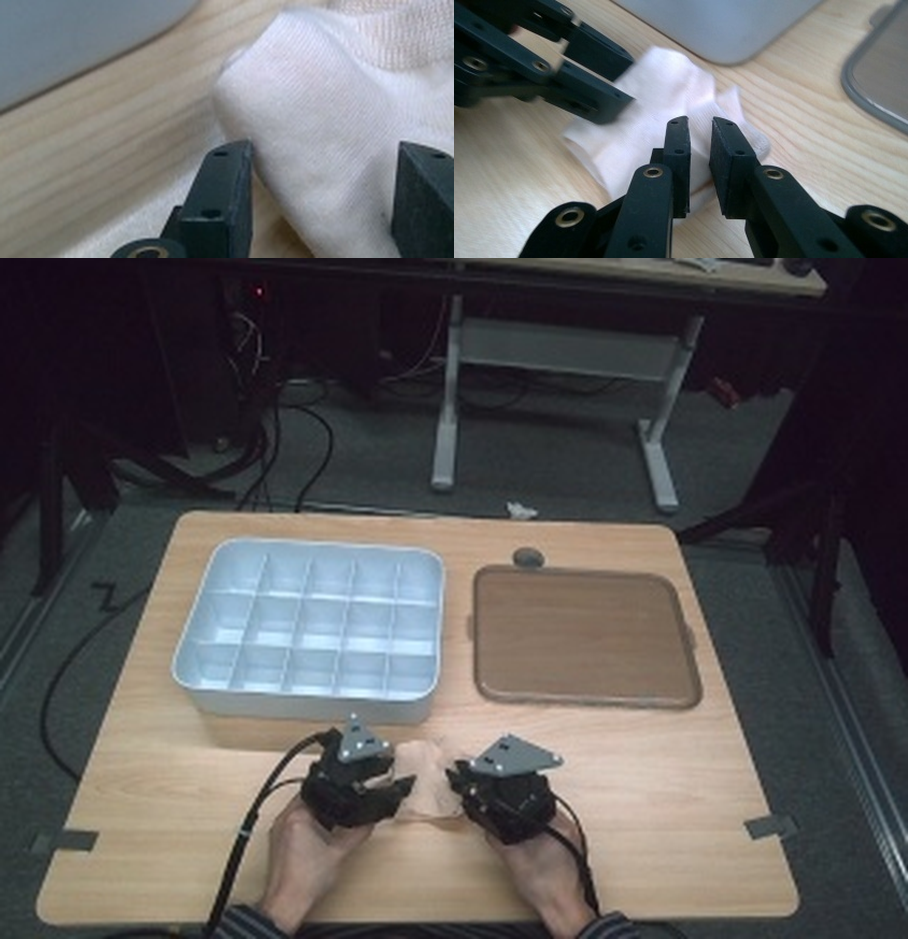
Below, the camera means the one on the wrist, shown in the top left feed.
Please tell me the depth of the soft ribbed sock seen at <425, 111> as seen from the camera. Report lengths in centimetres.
10.6cm
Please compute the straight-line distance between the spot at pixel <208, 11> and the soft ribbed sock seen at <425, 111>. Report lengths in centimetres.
8.0cm
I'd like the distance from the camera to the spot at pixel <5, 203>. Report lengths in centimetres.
12.2cm
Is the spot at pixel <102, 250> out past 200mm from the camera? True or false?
false
